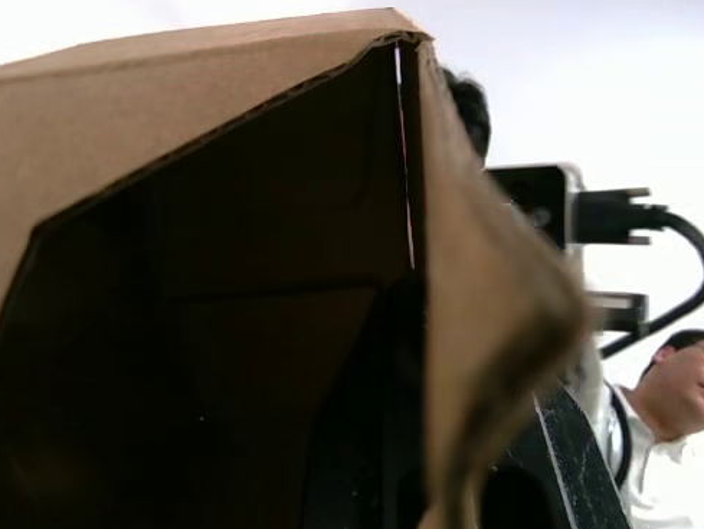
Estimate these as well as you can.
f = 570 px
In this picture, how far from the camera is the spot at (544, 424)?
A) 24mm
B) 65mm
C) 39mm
B
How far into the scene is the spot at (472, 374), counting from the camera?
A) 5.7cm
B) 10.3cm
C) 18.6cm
A
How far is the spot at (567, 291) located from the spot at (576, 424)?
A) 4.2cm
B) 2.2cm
B
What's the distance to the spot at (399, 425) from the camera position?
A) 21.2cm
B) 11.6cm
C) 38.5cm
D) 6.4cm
D
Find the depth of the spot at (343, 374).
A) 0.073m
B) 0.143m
A
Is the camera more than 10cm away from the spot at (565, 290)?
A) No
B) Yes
A
